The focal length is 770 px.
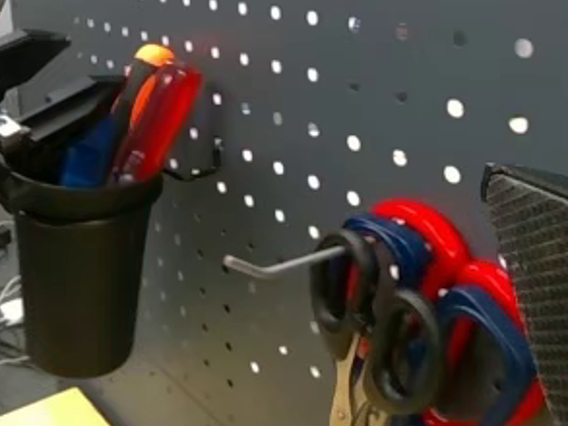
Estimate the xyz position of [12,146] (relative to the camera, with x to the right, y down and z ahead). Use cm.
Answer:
(-11.0, -2.6, 29.8)

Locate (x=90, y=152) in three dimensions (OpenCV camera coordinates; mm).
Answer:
(-82, -26, 319)

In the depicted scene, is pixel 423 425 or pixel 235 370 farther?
pixel 235 370

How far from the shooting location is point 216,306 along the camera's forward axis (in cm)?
43.3

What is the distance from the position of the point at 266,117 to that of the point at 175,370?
0.246 metres

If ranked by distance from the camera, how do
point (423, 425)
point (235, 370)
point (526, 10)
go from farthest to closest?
1. point (235, 370)
2. point (423, 425)
3. point (526, 10)

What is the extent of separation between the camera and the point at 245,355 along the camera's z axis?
1.384 feet

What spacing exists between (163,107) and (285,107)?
0.170 ft

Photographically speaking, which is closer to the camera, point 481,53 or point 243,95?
point 481,53

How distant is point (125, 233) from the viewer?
32.5cm

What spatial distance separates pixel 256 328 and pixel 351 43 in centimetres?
17.5

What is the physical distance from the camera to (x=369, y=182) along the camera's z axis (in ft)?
0.948

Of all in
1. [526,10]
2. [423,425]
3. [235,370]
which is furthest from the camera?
[235,370]

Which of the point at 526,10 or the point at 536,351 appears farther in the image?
the point at 526,10

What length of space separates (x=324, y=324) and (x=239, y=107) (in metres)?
0.121

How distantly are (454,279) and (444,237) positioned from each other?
1.3cm

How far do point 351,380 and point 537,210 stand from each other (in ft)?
0.623

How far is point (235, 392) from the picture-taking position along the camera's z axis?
0.452 metres

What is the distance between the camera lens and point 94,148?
31.8 cm

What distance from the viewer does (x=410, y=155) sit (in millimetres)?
266

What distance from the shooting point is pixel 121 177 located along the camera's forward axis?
324 millimetres

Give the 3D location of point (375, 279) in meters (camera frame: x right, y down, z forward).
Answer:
(0.027, 0.020, 0.246)

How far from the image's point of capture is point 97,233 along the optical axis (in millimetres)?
319
